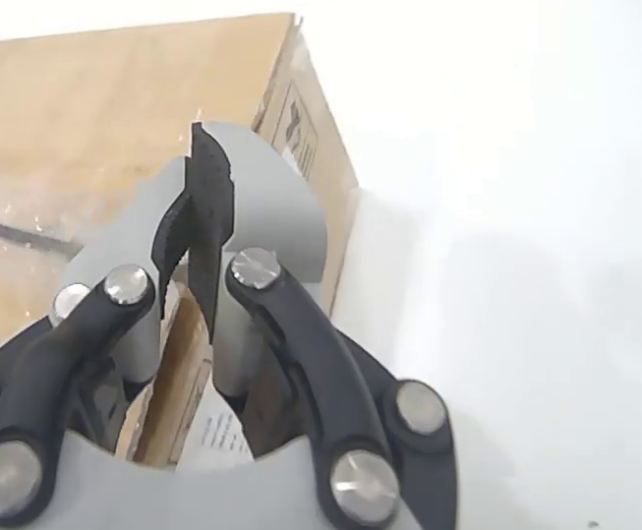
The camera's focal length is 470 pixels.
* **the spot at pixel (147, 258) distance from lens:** 3.5 in
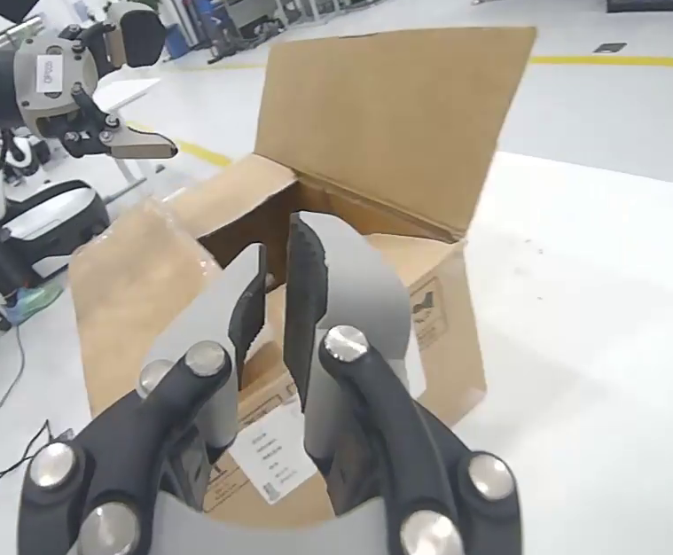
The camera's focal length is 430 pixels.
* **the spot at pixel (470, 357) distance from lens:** 12.6 in
